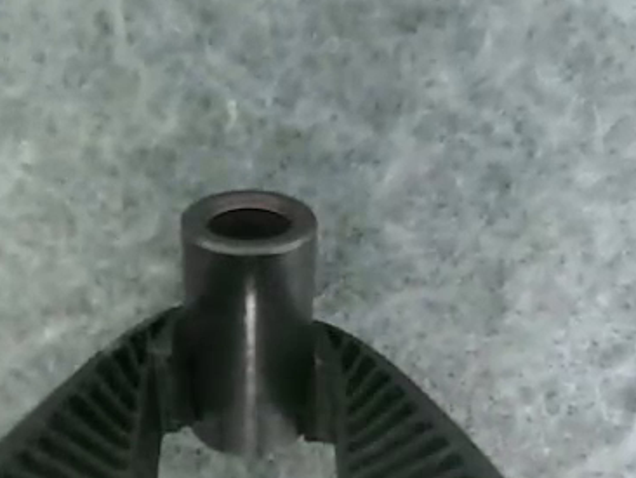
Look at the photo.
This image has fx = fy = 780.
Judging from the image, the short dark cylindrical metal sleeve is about 40 millimetres long.
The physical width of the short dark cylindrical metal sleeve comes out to 19 millimetres.
